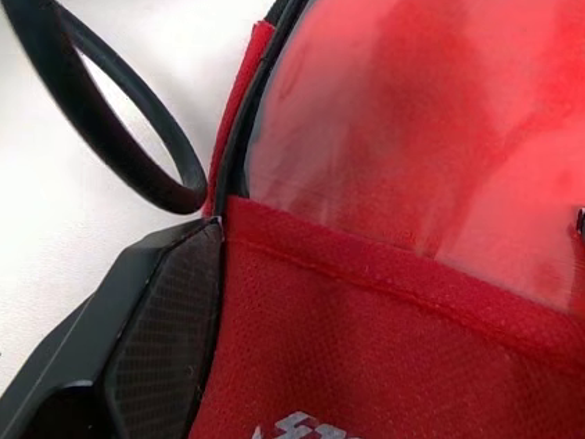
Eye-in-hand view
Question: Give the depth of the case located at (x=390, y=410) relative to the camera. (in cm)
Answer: About 9.0 centimeters from the camera.

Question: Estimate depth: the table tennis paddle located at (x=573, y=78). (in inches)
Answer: About 4.1 inches from the camera.

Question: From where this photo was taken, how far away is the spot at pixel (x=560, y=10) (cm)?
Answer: I'd say 10.8 centimeters.

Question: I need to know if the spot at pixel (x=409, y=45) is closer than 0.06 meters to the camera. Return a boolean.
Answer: false

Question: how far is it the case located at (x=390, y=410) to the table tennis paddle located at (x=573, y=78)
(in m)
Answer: Around 0.073 meters.

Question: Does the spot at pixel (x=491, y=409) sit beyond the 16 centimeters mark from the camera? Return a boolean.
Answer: false

